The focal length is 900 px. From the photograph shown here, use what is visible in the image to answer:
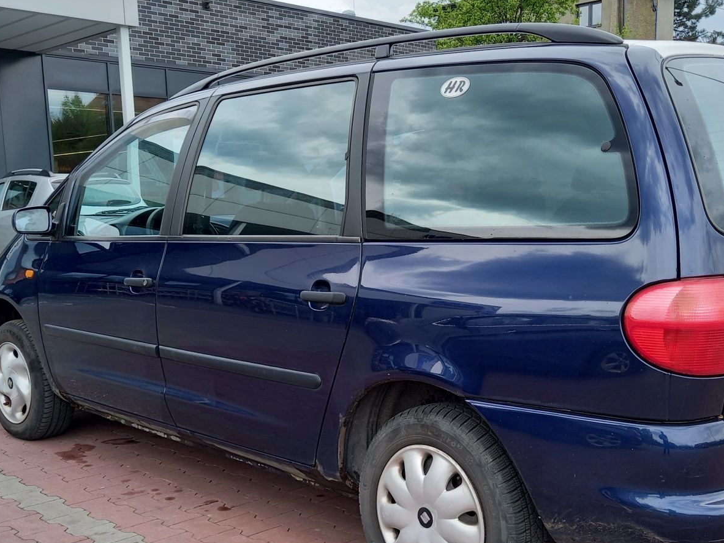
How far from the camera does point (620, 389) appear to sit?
96.4 inches

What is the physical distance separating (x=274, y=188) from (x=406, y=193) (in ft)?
2.37

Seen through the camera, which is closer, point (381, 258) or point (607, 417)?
point (607, 417)

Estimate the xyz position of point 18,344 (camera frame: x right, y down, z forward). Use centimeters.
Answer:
(-196, 42, 519)

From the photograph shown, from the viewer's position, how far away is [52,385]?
16.5 ft

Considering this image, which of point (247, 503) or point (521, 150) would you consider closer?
point (521, 150)

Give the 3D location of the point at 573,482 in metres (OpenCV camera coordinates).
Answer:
(0.62, 0.62, 2.57)

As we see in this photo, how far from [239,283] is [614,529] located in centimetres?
176

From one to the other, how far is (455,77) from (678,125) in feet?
2.79

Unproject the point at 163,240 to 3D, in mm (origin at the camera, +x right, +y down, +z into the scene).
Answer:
(-876, -131, 4046)

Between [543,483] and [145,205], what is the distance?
8.02 ft

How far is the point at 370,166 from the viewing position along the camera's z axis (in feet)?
10.8

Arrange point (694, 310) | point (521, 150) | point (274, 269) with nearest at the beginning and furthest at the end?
point (694, 310) → point (521, 150) → point (274, 269)

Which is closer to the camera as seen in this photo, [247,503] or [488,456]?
[488,456]

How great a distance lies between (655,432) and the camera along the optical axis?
7.86 feet

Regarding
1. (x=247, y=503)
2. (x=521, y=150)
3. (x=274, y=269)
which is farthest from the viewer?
(x=247, y=503)

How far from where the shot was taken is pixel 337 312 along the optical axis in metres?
3.19

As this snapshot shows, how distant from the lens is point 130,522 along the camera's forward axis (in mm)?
4027

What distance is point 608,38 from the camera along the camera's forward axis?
9.40ft

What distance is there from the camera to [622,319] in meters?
2.45

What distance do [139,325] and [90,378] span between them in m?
0.63

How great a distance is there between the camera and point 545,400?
2.60 meters

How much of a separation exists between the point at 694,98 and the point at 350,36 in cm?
2177
